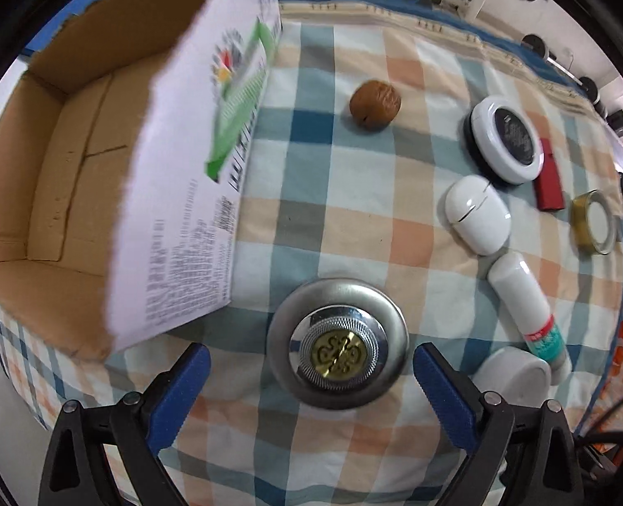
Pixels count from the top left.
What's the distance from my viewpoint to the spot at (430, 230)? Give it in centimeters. 12.6 centimeters
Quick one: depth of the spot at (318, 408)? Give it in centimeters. 11.4 centimeters
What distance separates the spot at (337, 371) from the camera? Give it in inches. 4.5 inches
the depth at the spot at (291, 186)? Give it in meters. 0.128 meters
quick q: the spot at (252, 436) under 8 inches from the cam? Yes
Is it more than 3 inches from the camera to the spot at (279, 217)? Yes
